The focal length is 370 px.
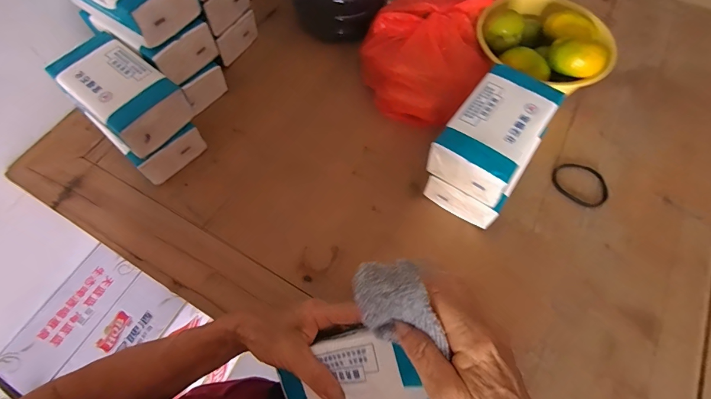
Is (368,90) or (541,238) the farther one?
(368,90)

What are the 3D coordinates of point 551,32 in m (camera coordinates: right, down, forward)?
(0.281, -0.241, 0.539)

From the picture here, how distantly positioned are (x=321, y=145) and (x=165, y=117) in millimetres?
211

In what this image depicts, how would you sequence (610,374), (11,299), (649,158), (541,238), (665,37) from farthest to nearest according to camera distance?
(665,37), (11,299), (649,158), (541,238), (610,374)

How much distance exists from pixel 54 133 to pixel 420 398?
24.43 inches

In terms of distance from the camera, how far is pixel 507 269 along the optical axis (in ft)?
1.489

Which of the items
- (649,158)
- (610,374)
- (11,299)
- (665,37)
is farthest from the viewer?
(665,37)

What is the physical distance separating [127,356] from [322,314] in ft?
0.628

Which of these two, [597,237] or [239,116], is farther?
[239,116]

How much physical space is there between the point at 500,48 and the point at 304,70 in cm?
29.9

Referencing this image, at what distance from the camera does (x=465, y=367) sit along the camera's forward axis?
0.229 metres

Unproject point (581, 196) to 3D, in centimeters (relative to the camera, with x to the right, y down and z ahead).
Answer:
(30.6, -0.4, 51.1)

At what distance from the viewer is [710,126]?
1.899ft

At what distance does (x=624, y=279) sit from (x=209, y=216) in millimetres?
527

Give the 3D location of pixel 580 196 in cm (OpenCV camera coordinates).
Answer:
(30.4, -0.4, 51.1)

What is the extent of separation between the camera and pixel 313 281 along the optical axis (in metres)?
0.446

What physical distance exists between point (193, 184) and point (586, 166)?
556 mm

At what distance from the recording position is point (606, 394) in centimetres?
40.2

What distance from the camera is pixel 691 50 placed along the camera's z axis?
66.1 cm

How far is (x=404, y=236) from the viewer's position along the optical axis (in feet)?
1.551

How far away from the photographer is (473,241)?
0.469 metres

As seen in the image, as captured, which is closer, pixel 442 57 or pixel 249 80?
pixel 442 57

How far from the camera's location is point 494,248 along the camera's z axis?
465 mm
